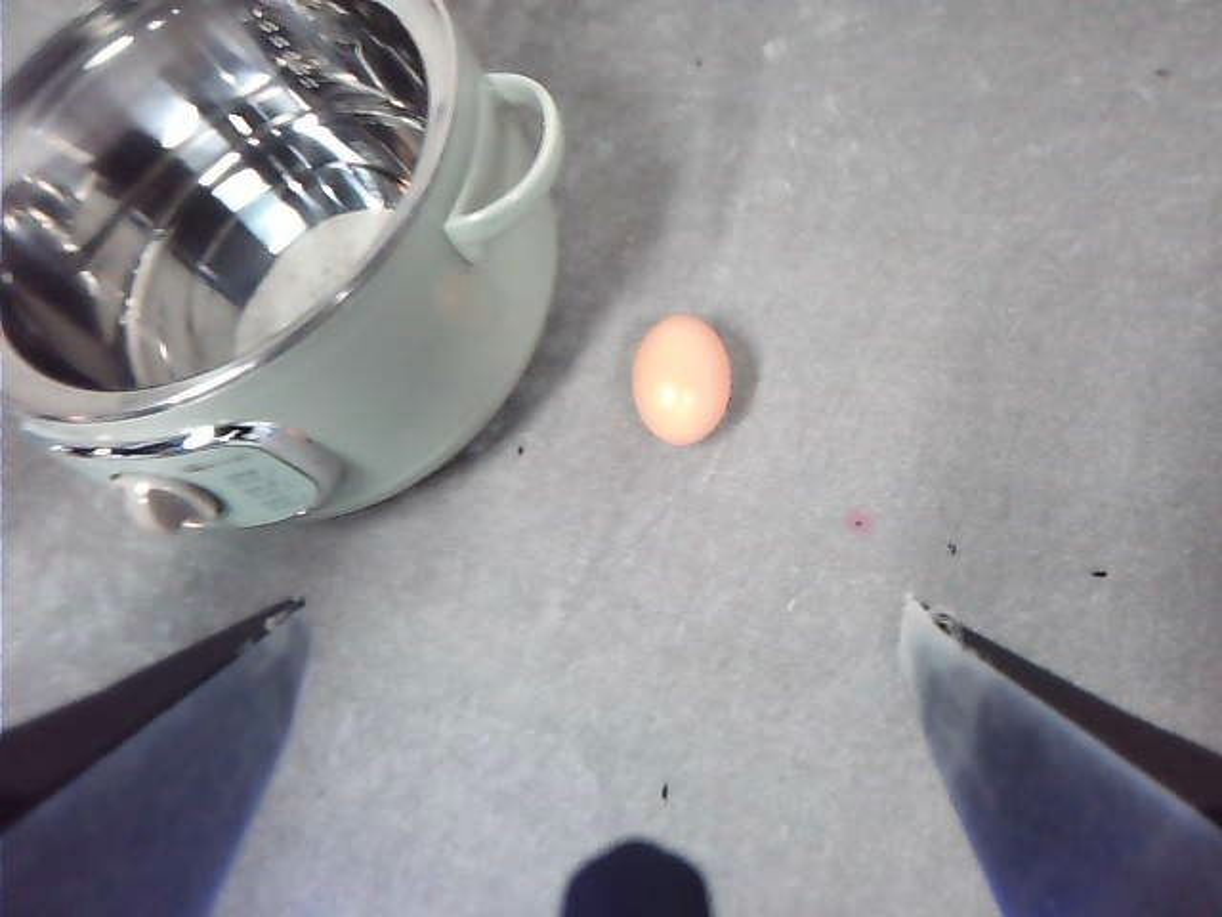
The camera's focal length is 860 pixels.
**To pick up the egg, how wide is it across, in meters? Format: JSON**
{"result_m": 0.042}

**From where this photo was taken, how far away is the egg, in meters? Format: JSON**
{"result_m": 0.358}

